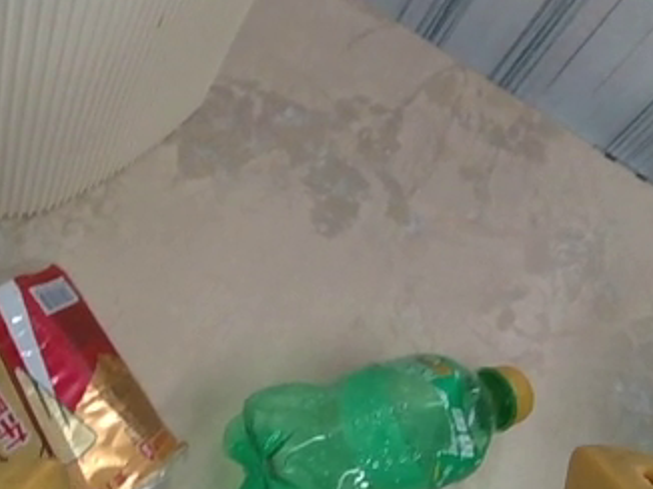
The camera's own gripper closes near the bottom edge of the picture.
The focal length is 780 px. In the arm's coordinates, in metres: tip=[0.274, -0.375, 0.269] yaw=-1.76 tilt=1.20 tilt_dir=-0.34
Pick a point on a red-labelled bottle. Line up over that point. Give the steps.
Red-labelled bottle: pixel (53, 397)
Going straight down, the gripper lands: below the image
Offset right in the image ≈ -0.030 m
Offset up in the image ≈ 0.093 m
Image right, in the arm's axes = (cos(yaw), sin(yaw)) = (cos(-1.76), sin(-1.76)) = (-0.188, -0.982)
Image up, in the arm's axes = (-sin(yaw), cos(yaw)) = (0.982, -0.188)
Move = offset right · image right + offset up · image up = -0.030 · (-0.188, -0.982) + 0.093 · (0.982, -0.188) = (0.097, 0.012) m
Goal = tip + move = (0.274, -0.375) + (0.097, 0.012) = (0.371, -0.363) m
Distance to move = √(0.097² + 0.012²) = 0.098 m
Already lined up (within 0.02 m)? 0.098 ≥ 0.02, so no
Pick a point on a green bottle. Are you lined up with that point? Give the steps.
Green bottle: pixel (363, 443)
Going straight down, the gripper lands: below the image
Offset right in the image ≈ 0.092 m
Offset up in the image ≈ 0.097 m
Image right, in the arm's axes = (cos(yaw), sin(yaw)) = (cos(-1.76), sin(-1.76)) = (-0.188, -0.982)
Image up, in the arm's axes = (-sin(yaw), cos(yaw)) = (0.982, -0.188)
Move = offset right · image right + offset up · image up = 0.092 · (-0.188, -0.982) + 0.097 · (0.982, -0.188) = (0.078, -0.109) m
Goal = tip + move = (0.274, -0.375) + (0.078, -0.109) = (0.352, -0.484) m
Distance to move = √(0.078² + (-0.109)²) = 0.134 m
Lined up (within 0.02 m)? 0.134 ≥ 0.02, so no
